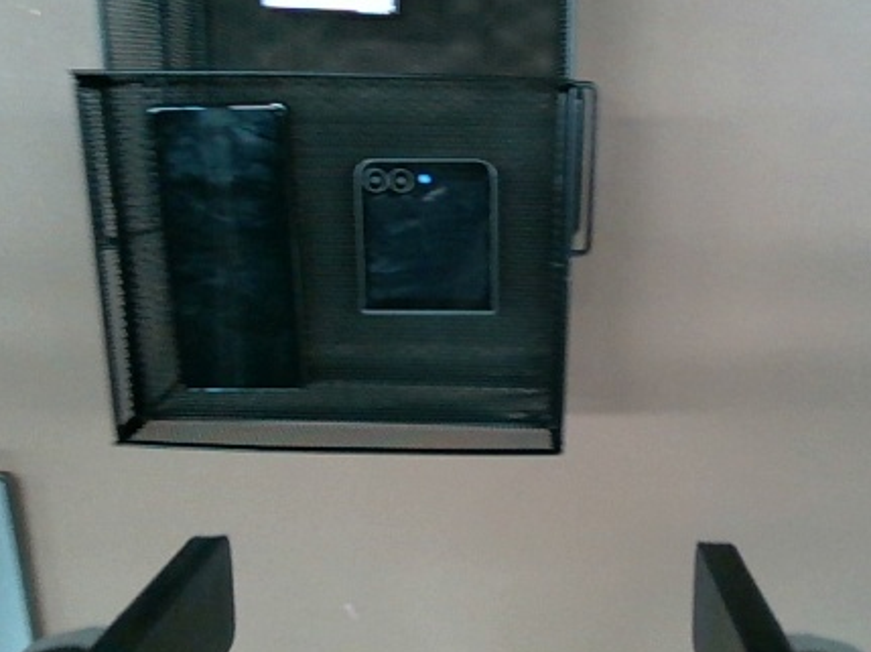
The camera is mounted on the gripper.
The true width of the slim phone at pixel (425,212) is 7.2 cm.
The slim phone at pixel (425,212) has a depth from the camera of 40.8 cm.
